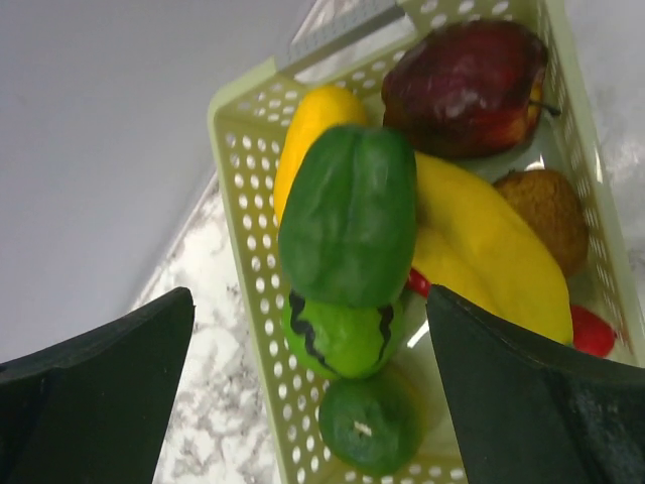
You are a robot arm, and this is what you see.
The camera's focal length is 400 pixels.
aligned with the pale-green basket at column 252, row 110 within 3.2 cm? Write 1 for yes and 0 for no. 0
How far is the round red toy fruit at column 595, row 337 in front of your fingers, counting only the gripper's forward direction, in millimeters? about 7 mm
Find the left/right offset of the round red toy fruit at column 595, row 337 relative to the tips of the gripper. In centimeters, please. right: 13.9 cm
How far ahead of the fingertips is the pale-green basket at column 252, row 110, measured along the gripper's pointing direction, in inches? about 6.6 in
